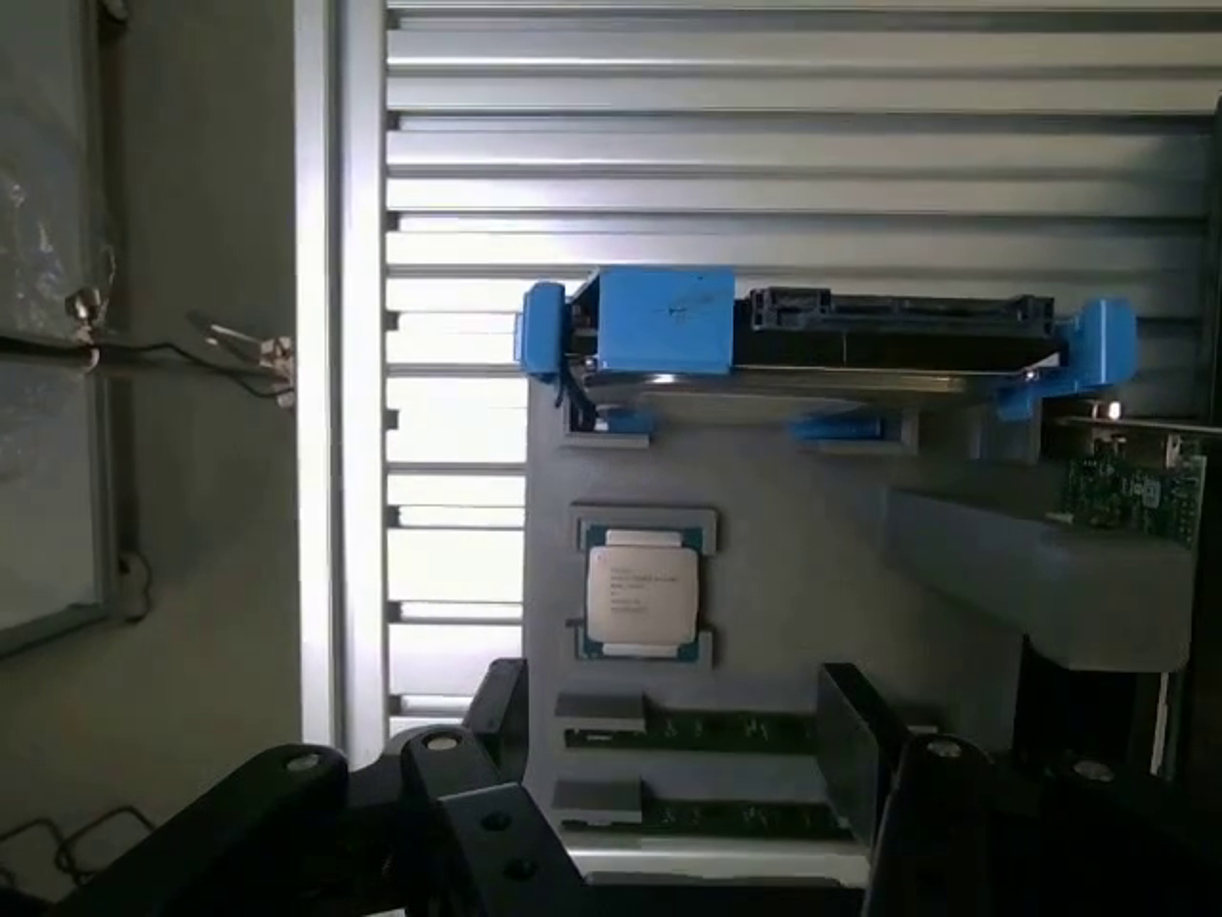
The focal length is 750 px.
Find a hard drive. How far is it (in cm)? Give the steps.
Location: (839, 329)
Endpoints: (515, 347), (1134, 361)
Size in the image = √((1134 − 515)² + (361 − 347)²) = 619 px
Actual size ≈ 11.4 cm
Depth = focal length × actual size / size in the image = 750 × 11.4 / 619 = 13.8 cm
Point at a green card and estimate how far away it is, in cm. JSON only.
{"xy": [1125, 490], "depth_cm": 24.3}
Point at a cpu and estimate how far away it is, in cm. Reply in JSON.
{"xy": [646, 587], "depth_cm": 28.7}
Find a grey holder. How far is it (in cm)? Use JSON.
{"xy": [802, 554], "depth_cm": 29.8}
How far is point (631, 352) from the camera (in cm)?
14.3
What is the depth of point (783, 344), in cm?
14.9
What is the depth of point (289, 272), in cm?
110.3
